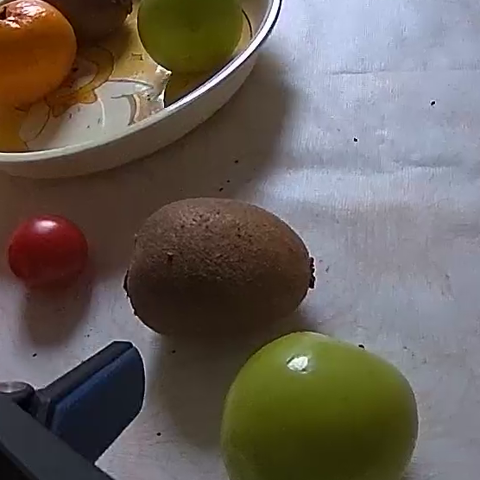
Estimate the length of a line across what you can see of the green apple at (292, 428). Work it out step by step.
Physical size ≈ 5.3 cm
Edge pixels: (220, 428), (418, 428)
Size in pixels = 418 − 220 = 198 px
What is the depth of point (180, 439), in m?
0.200
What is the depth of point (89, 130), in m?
0.300
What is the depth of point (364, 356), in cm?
16.8
